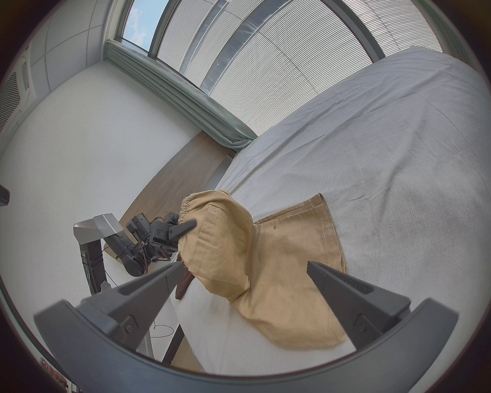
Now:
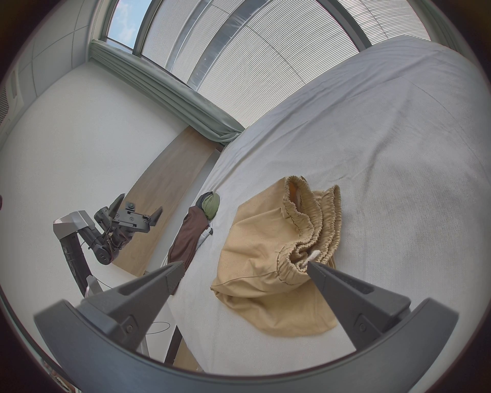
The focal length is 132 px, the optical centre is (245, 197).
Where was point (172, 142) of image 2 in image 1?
[185, 146]
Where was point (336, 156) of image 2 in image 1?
[354, 175]
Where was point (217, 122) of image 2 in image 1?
[230, 128]
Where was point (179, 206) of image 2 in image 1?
hidden
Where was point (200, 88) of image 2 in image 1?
[212, 93]
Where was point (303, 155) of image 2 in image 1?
[320, 171]
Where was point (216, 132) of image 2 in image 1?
[229, 139]
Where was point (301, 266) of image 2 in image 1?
hidden
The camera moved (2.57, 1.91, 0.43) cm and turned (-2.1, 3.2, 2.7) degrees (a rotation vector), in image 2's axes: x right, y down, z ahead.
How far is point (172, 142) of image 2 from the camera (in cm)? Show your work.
In image 1: (185, 146)
Lens distortion: too large to triangulate
Estimated depth ≈ 113.1 cm
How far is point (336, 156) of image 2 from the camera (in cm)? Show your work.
In image 1: (354, 175)
Lens distortion: too large to triangulate
Estimated depth ≈ 23.2 cm
